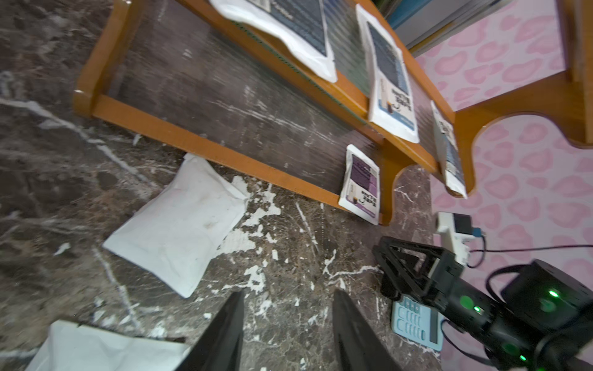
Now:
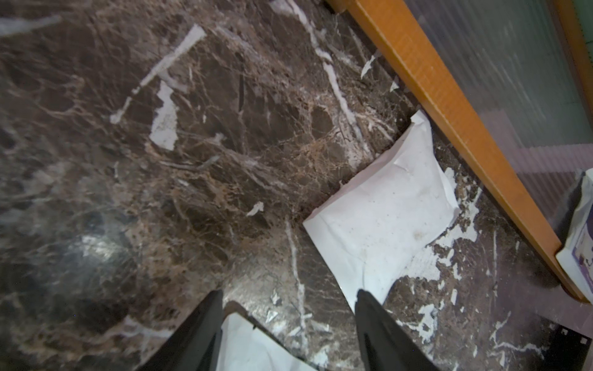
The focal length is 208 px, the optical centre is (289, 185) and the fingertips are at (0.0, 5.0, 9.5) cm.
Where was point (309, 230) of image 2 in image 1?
[112, 248]
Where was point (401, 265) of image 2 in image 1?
[203, 247]
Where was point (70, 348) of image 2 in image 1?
out of view
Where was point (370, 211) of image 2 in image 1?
[158, 222]
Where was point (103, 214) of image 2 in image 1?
out of view
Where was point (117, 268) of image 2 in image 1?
out of view
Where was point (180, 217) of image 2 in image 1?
out of view
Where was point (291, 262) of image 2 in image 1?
[106, 274]
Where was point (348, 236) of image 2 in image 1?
[145, 242]
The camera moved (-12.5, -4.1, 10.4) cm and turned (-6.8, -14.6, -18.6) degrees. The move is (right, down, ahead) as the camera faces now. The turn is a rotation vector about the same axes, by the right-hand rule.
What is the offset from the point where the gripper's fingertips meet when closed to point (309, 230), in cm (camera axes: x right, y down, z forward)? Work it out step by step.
Match in image 1: (112, 248)
Lens distortion: small
Without the rotation = (112, 248) rotated by (6.8, 14.6, 18.6) degrees = (184, 173)
Parallax in x = 184 - 309 = -125 px
Pixels from centre = 184 - 289 = -105 px
Depth = (focal length * move right - pixels from centre * move ahead) / parallax = (208 * (-12.5) - (-105) * 10.4) / (-125) = (-2600 - (-1092)) / (-125) = -1508 / (-125) = 12.1 cm
Right of the camera = (x - centre x) * depth / focal length = (309 - 289) * 12.1 / 208 = 1.2 cm
Down from the camera = (y - centre y) * depth / focal length = (230 - 185) * 12.1 / 208 = 2.6 cm
From the fingertips = (right, down, depth) - fingertips = (1.2, 2.6, 12.1) - (0.0, 5.0, 9.5) = (1.2, -2.4, 2.6) cm
Would the fingertips close on that exact spot? no
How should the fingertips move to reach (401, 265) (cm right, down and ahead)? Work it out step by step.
Match in image 1: (203, 247)
Lens distortion: small
Without the rotation = (203, 247) rotated by (6.8, 14.6, 18.6) degrees = (251, 198)
Parallax in x = 251 - 401 = -150 px
Pixels from centre = 251 - 289 = -38 px
Depth = (focal length * move right - pixels from centre * move ahead) / parallax = (208 * (-12.5) - (-38) * 10.4) / (-150) = (-2600 - (-395.2)) / (-150) = -2204.8 / (-150) = 14.7 cm
Right of the camera ~ 7.9 cm
Down from the camera ~ 5.3 cm
From the fingertips = (right, down, depth) - fingertips = (7.9, 5.3, 14.7) - (0.0, 5.0, 9.5) = (7.9, 0.3, 5.2) cm
Would the fingertips close on that exact spot? no
